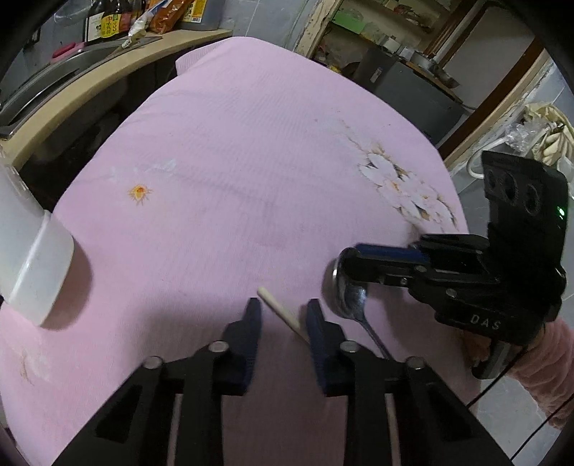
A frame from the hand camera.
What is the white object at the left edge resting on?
the pink tablecloth
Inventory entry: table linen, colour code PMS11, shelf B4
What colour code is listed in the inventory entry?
PMS11
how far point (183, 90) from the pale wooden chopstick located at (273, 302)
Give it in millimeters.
I get 244 millimetres.
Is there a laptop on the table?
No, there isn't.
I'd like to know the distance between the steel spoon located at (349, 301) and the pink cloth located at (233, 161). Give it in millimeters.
approx 134 millimetres
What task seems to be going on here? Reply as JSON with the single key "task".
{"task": "handling utensils over a table with two grippers"}
